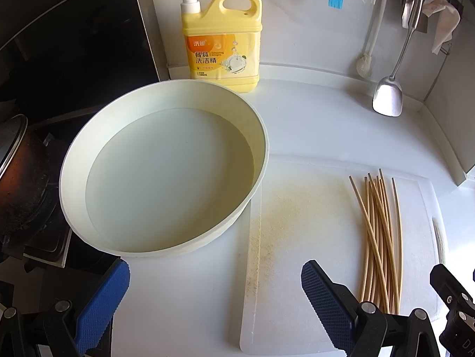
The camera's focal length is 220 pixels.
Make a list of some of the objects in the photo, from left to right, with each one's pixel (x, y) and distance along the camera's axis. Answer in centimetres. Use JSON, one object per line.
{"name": "white round basin", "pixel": [164, 168], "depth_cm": 29.8}
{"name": "white plastic cutting board", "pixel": [303, 210], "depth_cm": 26.7}
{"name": "wooden chopstick", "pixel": [366, 279], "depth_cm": 21.1}
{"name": "wooden chopstick", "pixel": [369, 258], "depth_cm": 22.3}
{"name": "wooden chopstick", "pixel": [373, 297], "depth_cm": 19.8}

